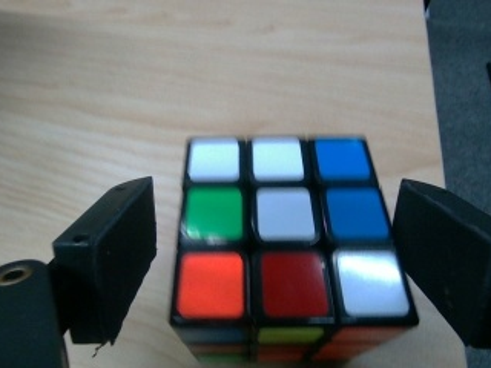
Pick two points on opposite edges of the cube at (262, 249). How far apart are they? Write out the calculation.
Actual span ≈ 5.3 cm
Edges: (178, 249), (393, 249)
Span in the image = 393 - 178 = 215 px
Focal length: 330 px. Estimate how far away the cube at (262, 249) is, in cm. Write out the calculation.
Distance = focal length × actual span / span in the image = 330 × 5.3 / 215 = 8.1 cm
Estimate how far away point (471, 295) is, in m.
0.07
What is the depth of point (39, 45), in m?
0.23
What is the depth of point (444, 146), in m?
1.02
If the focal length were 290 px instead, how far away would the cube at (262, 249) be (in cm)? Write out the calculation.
Distance = focal length × actual span / span in the image = 290 × 5.3 / 215 = 7.1 cm
